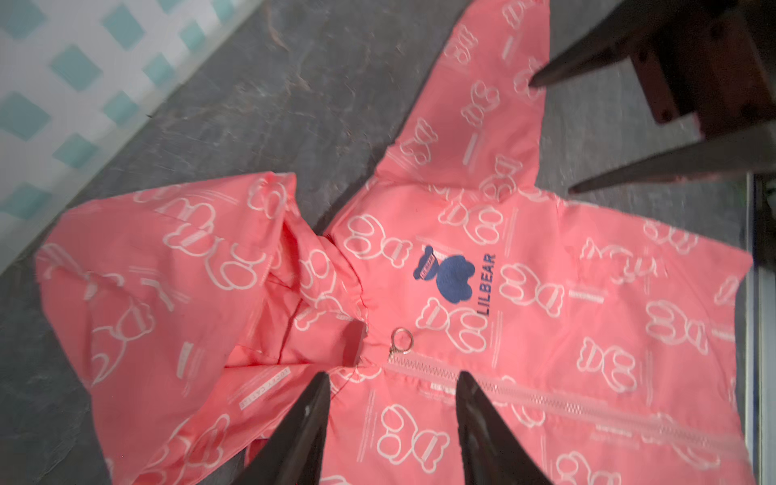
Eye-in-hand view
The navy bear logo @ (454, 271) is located 197mm from the end effector's fingertips.
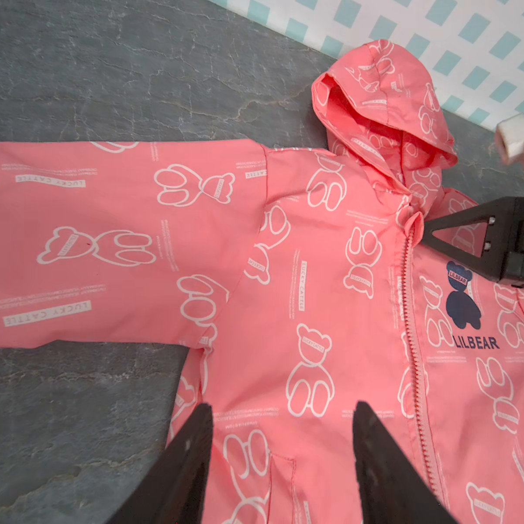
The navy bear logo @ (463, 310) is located 292mm from the end effector's fingertips.
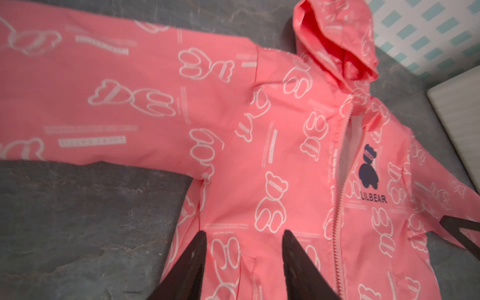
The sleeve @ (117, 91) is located 163mm from the end effector's fingertips.
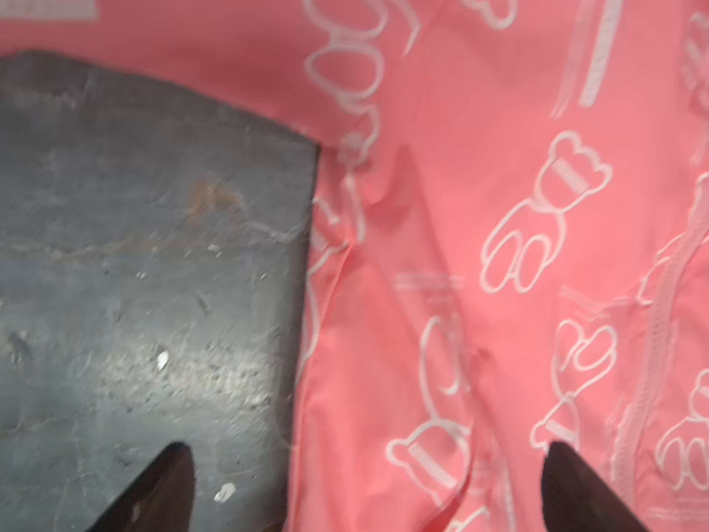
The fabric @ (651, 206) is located 173mm from the end effector's fingertips.
